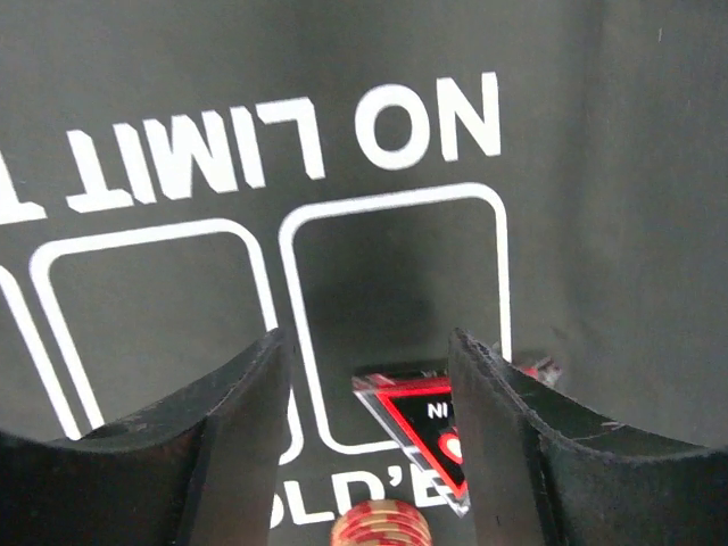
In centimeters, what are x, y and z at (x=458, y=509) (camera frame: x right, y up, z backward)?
(3.8, -9.4, -19.3)

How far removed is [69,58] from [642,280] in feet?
0.619

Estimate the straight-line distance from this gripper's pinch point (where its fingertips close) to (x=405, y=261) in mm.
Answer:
36

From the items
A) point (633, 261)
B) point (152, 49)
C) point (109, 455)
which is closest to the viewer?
point (109, 455)

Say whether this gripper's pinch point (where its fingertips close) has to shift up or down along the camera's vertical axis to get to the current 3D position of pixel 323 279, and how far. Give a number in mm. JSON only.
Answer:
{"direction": "up", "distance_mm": 26}

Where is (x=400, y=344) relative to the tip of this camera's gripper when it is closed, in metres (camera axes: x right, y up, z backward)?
(0.012, 0.004, -0.023)

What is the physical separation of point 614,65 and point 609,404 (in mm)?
119

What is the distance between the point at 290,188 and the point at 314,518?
13.1 cm

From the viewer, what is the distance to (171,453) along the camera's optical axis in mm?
60

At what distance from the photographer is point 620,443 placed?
6.8 cm

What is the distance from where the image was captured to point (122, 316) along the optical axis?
0.534 feet

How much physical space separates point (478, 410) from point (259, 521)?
2.03 inches

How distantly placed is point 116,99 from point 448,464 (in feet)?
0.531

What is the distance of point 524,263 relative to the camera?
16.2 cm

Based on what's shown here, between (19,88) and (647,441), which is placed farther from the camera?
(19,88)

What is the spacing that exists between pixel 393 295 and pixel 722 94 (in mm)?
118

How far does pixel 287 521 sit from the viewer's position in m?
0.195

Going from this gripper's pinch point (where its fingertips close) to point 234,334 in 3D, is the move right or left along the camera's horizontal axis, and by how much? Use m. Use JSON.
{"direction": "left", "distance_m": 0.045}

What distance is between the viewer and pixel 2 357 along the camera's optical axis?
16.6cm

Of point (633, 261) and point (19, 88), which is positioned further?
point (633, 261)

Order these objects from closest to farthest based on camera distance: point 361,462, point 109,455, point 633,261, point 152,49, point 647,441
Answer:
point 109,455 → point 647,441 → point 152,49 → point 633,261 → point 361,462

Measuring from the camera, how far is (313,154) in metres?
0.148

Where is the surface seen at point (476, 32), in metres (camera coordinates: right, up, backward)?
(0.031, 0.068, -0.138)

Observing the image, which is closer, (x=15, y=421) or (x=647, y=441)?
(x=647, y=441)

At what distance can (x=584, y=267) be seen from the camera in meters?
0.164

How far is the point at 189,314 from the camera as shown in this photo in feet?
0.537

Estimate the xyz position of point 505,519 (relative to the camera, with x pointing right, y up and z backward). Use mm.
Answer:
(25, -43, -84)
